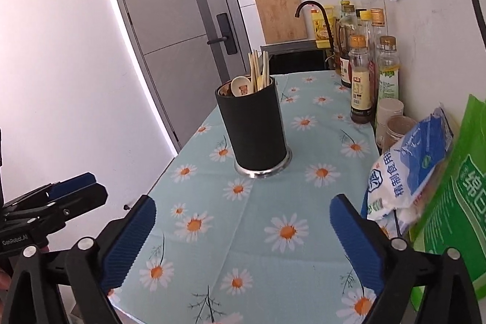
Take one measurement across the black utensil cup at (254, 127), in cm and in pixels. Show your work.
Real size ≈ 9.9 cm
Edge pixels: (227, 134), (282, 121)
Size in pixels = √((282 - 227)² + (134 - 121)²) = 57 px
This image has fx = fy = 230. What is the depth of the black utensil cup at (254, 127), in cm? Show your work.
Depth = focal length × real size / size in pixels = 230 × 9.9 / 57 = 39.9 cm
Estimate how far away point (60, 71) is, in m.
1.06
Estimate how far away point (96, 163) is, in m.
1.35
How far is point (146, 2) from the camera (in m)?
1.33
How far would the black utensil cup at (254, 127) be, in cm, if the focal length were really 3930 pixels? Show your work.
Depth = focal length × real size / size in pixels = 3930 × 9.9 / 57 = 682.6 cm
